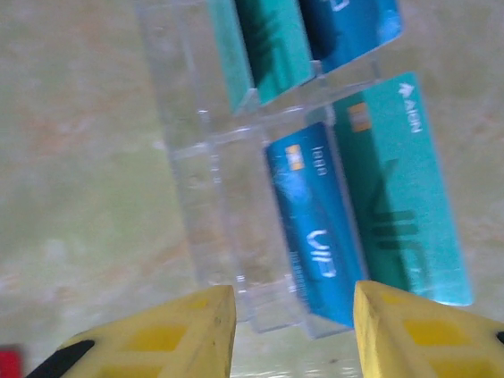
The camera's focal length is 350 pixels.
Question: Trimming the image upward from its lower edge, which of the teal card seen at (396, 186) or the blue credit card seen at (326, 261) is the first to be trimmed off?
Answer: The blue credit card.

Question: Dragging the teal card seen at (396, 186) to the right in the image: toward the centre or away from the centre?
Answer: Away from the centre.

